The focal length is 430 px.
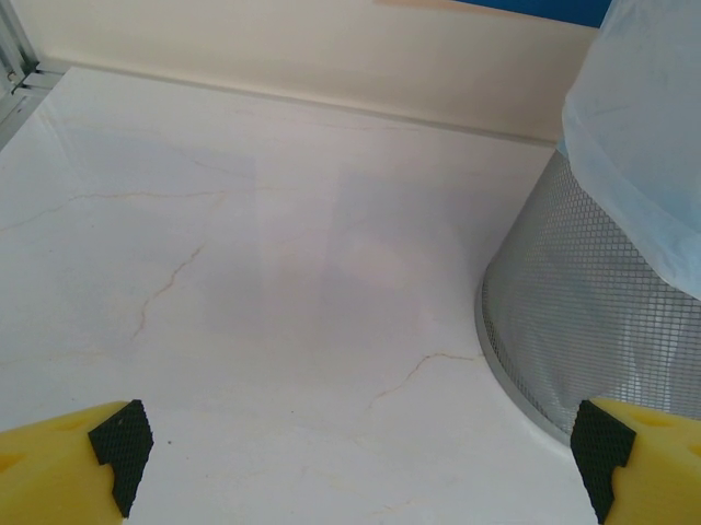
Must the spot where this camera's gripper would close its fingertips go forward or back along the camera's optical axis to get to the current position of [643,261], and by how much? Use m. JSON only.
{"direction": "forward", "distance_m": 0.107}

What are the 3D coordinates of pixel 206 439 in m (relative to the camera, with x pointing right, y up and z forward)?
(-0.096, -0.118, 0.284)

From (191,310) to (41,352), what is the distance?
103mm

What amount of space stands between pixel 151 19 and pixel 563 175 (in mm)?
450

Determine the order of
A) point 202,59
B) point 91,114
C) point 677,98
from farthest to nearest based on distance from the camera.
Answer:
point 202,59, point 91,114, point 677,98

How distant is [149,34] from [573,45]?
460 mm

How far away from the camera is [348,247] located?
1.287ft

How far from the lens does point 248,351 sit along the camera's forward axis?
1.056ft

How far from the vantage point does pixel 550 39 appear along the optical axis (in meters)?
0.45

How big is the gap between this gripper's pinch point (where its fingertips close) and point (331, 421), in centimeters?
22.3

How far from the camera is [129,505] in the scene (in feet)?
0.29

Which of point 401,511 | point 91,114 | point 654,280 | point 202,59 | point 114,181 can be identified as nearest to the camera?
point 654,280

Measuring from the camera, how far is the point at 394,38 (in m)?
0.46

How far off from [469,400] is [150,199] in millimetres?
323

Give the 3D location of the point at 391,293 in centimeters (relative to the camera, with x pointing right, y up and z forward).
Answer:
(3.5, -2.7, 37.0)

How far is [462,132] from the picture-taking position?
0.52 m

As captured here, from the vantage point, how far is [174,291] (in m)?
0.34

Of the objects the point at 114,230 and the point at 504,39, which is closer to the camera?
the point at 114,230

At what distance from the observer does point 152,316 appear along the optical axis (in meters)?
0.33

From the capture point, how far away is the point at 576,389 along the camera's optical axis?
10.67 inches

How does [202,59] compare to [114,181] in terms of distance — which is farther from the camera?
[202,59]

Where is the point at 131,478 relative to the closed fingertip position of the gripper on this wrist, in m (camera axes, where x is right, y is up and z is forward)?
(-0.047, -0.010, -0.005)

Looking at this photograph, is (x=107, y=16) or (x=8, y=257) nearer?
(x=8, y=257)

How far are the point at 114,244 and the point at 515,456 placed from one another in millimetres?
355

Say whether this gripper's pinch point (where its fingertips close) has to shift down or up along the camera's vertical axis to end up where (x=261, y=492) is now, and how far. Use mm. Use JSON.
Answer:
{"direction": "down", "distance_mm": 111}

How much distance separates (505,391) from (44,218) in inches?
15.94

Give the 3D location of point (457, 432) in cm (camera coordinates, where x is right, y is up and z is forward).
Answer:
(7.7, -12.3, 30.9)
